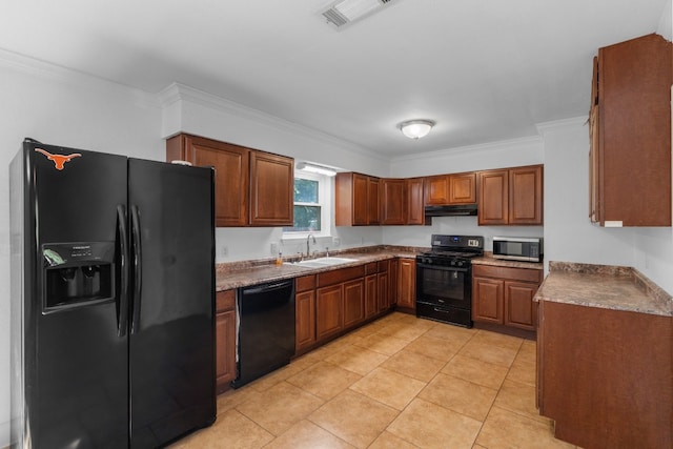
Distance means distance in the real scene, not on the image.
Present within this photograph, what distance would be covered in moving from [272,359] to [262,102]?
2.40 m

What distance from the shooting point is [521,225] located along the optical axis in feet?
14.1

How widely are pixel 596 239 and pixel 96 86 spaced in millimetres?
4736

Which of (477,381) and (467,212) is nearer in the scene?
(477,381)

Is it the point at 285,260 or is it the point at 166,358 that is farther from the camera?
the point at 285,260

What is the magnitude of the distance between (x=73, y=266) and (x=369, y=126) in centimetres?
309

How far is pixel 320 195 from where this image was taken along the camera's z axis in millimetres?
4762

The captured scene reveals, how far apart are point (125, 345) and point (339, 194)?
3395 millimetres

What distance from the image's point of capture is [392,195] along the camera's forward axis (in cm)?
526

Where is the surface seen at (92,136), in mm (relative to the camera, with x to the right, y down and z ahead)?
(-1906, -689, 2490)

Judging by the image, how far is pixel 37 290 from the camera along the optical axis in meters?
1.57

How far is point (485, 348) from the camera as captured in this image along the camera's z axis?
11.8 ft

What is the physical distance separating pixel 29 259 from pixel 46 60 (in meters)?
1.56

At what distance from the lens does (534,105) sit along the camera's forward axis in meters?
3.09

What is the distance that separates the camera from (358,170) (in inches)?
189

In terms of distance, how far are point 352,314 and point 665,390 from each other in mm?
2773

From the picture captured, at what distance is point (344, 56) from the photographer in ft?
7.23

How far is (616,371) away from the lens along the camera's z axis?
6.26 ft

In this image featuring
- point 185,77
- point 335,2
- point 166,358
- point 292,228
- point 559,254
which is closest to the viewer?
point 335,2

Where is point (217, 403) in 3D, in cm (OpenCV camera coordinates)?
(-93, 139, 249)

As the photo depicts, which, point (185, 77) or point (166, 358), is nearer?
point (166, 358)

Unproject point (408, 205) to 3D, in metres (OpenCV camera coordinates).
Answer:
(1.18, -0.31, 5.23)

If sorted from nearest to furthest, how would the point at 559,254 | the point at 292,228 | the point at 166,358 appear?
the point at 166,358
the point at 559,254
the point at 292,228
